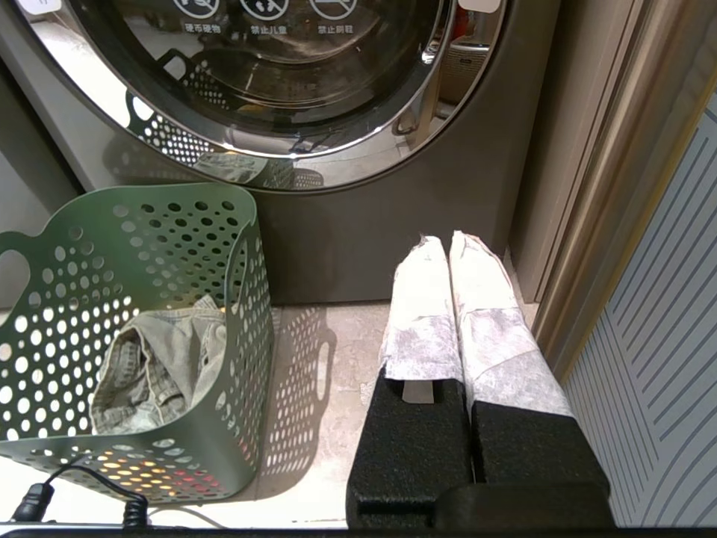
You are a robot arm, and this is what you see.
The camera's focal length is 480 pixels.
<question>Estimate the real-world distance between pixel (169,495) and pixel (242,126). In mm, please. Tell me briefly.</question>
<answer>approx 488 mm</answer>
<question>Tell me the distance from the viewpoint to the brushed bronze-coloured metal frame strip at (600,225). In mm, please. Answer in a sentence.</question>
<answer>The camera is 332 mm from the brushed bronze-coloured metal frame strip at (600,225).</answer>
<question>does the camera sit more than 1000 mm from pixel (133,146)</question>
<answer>No.</answer>
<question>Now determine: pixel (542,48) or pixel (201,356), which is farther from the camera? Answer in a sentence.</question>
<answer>The farther one is pixel (201,356).</answer>
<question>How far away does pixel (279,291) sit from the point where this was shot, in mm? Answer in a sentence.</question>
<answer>The camera is 859 mm from pixel (279,291).</answer>
